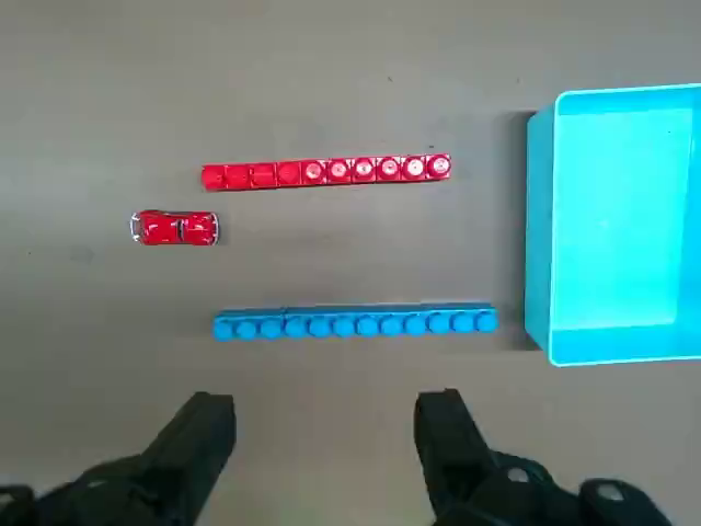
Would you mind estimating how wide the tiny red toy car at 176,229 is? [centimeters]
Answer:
To fit around the tiny red toy car at 176,229, the fingers should spread 4.2 centimeters.
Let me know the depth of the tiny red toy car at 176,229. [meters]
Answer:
The distance between the lens and the tiny red toy car at 176,229 is 0.549 meters.
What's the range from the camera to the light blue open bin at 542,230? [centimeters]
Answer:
Along the camera's viewing axis, the light blue open bin at 542,230 is 54.1 centimeters out.
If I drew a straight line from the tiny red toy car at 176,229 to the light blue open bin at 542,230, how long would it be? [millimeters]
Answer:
The actual distance between the tiny red toy car at 176,229 and the light blue open bin at 542,230 is close to 472 millimeters.
